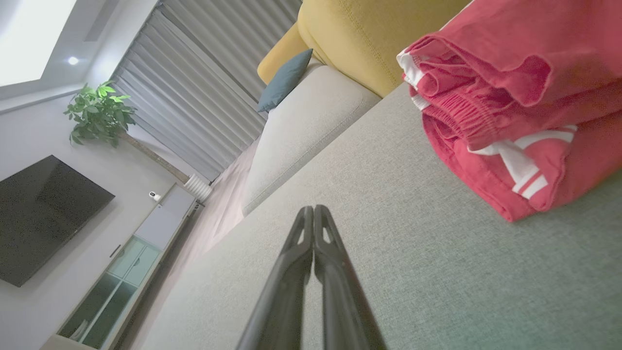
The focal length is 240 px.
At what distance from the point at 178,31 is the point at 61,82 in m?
1.622

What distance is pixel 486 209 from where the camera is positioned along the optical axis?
0.175 meters

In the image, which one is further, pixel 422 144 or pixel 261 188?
pixel 261 188

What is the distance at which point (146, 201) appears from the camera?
9.832 feet

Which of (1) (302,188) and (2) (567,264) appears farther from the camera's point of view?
(1) (302,188)

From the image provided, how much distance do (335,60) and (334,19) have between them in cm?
60.7

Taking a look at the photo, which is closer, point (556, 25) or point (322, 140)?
point (556, 25)

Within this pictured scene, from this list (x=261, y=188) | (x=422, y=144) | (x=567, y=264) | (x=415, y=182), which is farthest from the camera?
(x=261, y=188)

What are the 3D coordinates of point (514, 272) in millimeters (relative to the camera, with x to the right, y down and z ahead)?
(126, 49, 144)

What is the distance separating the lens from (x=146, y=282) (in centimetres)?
212.0

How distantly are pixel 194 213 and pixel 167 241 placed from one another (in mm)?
952

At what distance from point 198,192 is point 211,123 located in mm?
1165

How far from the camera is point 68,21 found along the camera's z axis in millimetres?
2408

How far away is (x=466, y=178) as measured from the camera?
0.196 meters

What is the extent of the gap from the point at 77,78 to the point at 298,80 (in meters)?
3.449

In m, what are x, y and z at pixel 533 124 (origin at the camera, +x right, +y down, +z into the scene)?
(0.132, -0.042, 0.137)

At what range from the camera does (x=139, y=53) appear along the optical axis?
3.241 m

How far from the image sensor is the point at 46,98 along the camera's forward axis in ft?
8.799

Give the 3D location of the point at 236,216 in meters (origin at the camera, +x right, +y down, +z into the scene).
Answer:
(-0.617, 0.179, 1.969)

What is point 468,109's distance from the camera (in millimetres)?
153

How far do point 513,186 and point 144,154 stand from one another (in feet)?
13.376

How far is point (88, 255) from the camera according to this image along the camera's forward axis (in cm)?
216.9

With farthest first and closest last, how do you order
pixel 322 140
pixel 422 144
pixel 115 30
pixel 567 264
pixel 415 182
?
pixel 115 30
pixel 322 140
pixel 422 144
pixel 415 182
pixel 567 264
